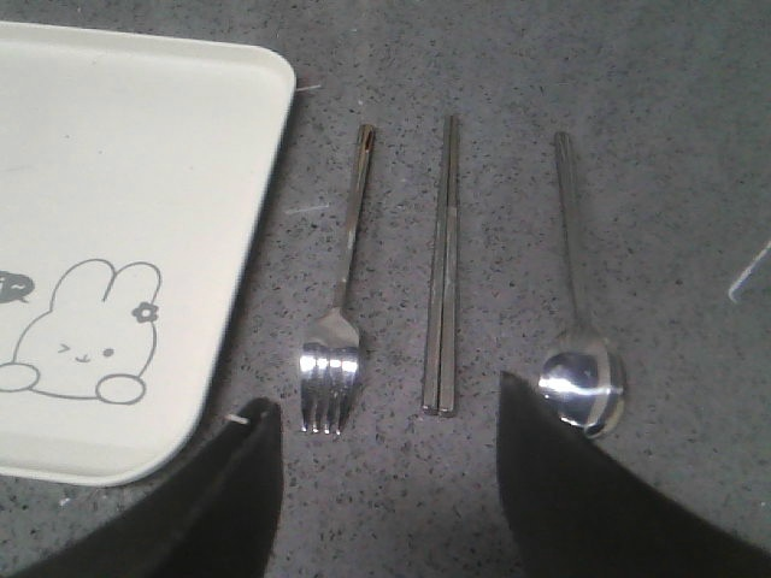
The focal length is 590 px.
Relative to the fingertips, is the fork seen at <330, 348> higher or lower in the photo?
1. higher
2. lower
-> 1.
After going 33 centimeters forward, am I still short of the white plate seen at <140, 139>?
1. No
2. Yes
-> 1.
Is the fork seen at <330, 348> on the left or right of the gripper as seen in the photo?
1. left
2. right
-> 1.
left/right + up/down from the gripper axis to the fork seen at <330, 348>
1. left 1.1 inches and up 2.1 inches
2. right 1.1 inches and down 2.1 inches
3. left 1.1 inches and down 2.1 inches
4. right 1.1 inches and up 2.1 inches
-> 3.
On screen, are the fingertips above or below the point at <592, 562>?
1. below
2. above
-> 2.
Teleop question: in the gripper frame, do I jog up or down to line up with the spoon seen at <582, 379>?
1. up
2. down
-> 2.
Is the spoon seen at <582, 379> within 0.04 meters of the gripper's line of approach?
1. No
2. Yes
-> 1.
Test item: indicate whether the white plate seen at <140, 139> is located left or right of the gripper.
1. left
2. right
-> 1.
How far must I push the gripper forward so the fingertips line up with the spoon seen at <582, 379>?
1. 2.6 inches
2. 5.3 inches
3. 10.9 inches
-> 2.
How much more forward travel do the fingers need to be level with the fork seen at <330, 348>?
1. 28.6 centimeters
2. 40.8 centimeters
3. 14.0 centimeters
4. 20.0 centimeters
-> 3.
